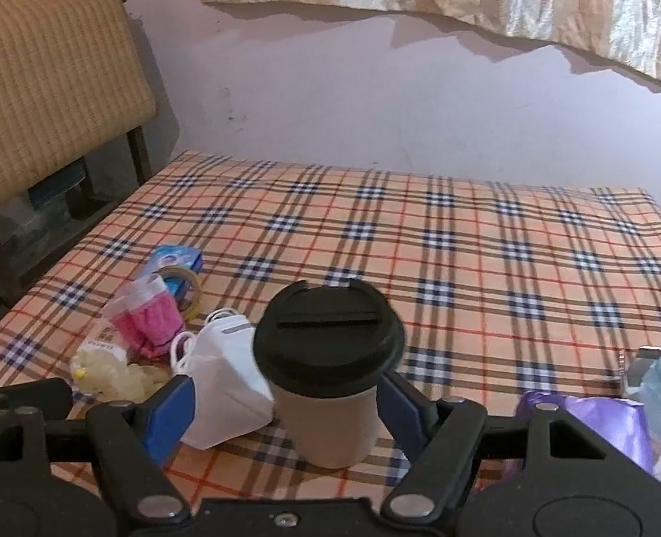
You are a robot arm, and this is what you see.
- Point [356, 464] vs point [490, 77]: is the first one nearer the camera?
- yes
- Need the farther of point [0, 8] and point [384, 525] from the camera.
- Point [0, 8] is the more distant one.
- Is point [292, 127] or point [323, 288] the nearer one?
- Point [323, 288] is the nearer one.
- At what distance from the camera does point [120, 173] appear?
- About 126.9 centimeters from the camera.
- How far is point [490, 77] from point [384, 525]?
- Around 101.2 centimeters, point to point.
